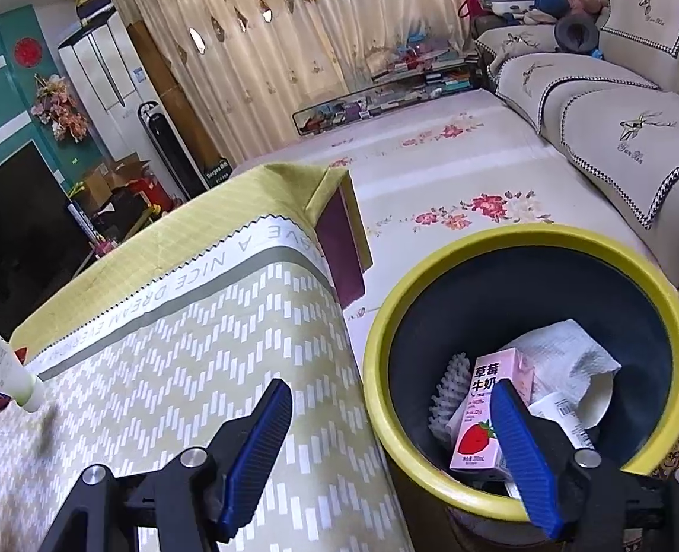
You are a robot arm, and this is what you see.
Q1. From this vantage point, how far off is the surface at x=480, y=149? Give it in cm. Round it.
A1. 139 centimeters.

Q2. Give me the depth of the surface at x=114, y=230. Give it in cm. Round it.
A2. 187 centimeters.

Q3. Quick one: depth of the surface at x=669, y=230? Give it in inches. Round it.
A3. 22 inches.

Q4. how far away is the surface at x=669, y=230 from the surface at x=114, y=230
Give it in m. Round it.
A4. 2.45 meters.

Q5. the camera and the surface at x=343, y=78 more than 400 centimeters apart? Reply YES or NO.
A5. NO.

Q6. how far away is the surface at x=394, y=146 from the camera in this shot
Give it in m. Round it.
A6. 1.71 meters.

